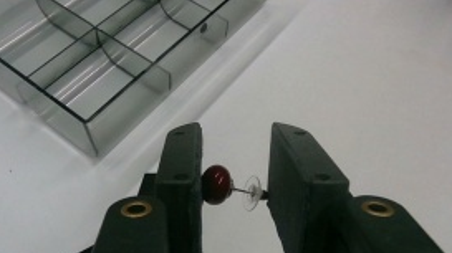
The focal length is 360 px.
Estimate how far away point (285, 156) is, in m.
0.094
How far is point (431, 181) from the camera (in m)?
0.217
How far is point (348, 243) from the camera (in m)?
0.075
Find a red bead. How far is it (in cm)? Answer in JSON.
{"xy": [216, 179], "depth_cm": 10.3}
